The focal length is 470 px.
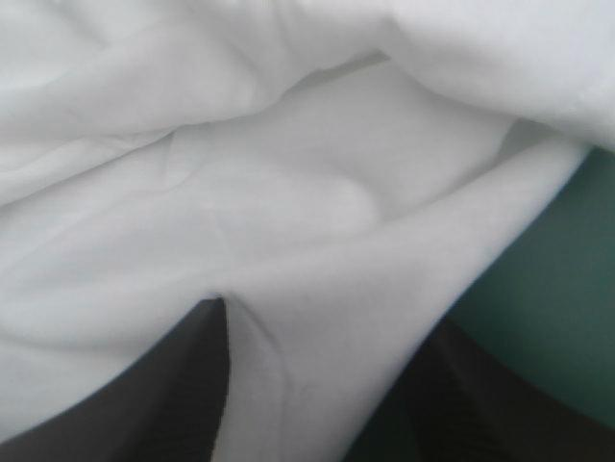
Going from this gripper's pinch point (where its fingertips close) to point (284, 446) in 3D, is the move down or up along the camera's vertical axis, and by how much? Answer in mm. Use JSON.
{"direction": "down", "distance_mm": 32}

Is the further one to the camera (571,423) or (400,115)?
(400,115)

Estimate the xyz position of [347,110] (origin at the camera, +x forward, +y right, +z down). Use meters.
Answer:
(0.142, 0.012, -0.029)

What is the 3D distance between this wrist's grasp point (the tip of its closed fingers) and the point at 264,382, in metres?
0.02

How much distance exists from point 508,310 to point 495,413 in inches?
2.08

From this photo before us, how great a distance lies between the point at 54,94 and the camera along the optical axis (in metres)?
0.16

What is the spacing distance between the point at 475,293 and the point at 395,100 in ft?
0.19

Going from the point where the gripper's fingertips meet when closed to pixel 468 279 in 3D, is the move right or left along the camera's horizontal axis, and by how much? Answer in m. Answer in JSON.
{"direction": "right", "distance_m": 0.041}

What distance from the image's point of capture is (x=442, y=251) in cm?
12.4

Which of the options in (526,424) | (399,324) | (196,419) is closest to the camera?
(526,424)

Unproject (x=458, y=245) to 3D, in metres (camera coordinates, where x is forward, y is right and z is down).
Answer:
(0.124, 0.040, 0.010)

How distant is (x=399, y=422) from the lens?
124 millimetres

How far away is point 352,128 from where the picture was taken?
141mm

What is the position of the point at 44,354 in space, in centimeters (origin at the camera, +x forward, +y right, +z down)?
(14.9, -8.1, 4.5)

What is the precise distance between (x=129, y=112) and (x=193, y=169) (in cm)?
2.8

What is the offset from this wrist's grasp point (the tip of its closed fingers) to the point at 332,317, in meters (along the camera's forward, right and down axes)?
(0.006, 0.006, -0.003)

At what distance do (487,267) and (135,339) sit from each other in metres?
0.10

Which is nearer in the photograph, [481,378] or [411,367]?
[481,378]

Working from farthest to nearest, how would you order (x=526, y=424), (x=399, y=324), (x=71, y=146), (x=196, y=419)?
(x=71, y=146) > (x=399, y=324) > (x=196, y=419) > (x=526, y=424)

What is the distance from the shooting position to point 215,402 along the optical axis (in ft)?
0.35

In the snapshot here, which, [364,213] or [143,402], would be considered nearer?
[143,402]

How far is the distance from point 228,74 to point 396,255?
75mm

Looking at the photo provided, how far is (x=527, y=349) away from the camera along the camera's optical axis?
117 millimetres

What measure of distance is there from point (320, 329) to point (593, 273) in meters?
0.07

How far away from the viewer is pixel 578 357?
4.49 inches

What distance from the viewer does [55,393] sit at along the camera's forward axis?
146 millimetres

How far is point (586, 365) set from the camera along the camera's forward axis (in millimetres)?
113
